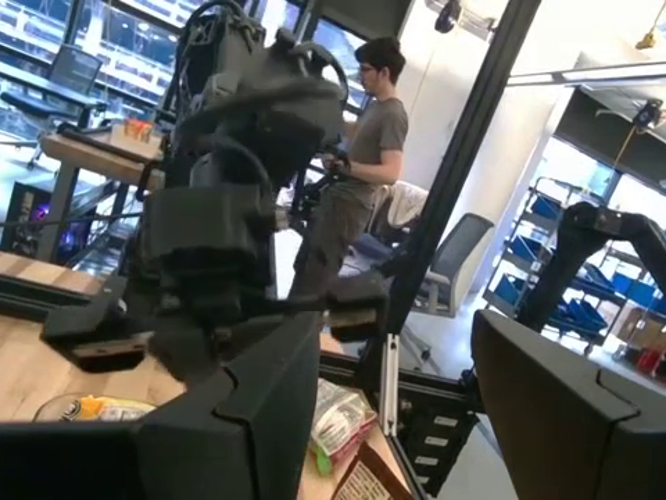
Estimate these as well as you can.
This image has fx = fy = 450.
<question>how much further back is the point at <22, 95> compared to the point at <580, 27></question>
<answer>I'd say 0.51 metres.</answer>
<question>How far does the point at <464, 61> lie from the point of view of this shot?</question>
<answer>That's 4.30 metres.</answer>
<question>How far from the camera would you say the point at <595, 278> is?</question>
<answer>Roughly 4.63 metres from the viewpoint.</answer>
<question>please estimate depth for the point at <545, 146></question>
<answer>Somewhere near 4.28 metres.</answer>
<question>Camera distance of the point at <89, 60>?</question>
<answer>3.84 metres.</answer>
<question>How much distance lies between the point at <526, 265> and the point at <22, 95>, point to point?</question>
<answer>roughly 4.81 metres</answer>
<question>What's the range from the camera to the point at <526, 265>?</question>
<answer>I'd estimate 4.56 metres.</answer>
